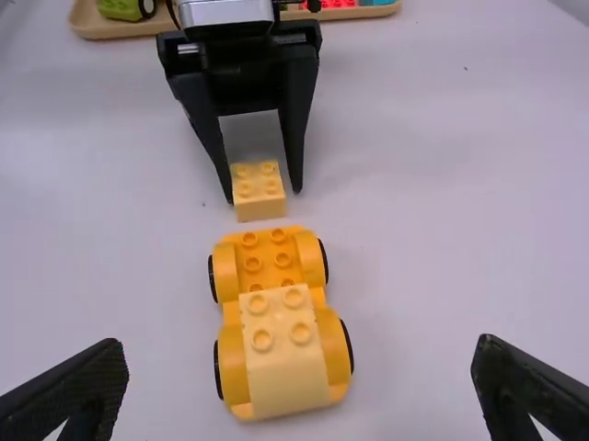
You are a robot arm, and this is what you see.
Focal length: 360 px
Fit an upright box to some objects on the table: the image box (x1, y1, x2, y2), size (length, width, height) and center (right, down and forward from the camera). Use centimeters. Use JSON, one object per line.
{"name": "yellow toy car", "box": [208, 226, 353, 420], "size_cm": [9.2, 5.8, 4.2], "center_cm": [-0.9, 4.4, 17.5]}

